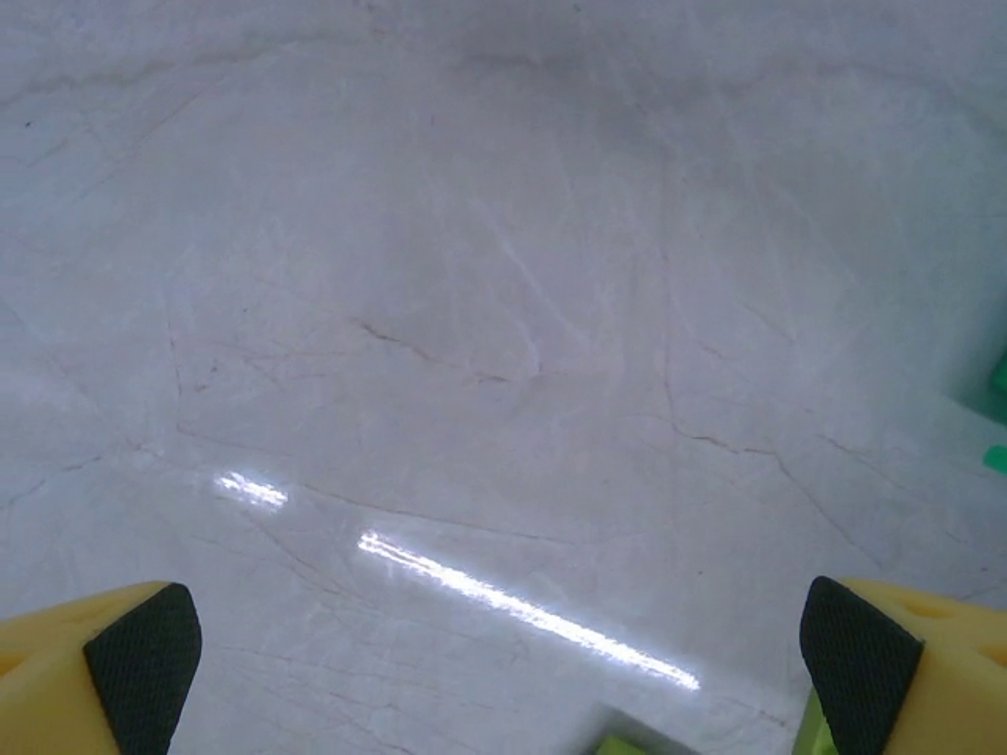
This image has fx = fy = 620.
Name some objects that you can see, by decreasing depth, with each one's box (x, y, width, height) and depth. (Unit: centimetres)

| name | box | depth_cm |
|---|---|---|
| green plastic object | [983, 445, 24, 28] | 19.9 |
| green block | [991, 357, 16, 38] | 19.7 |

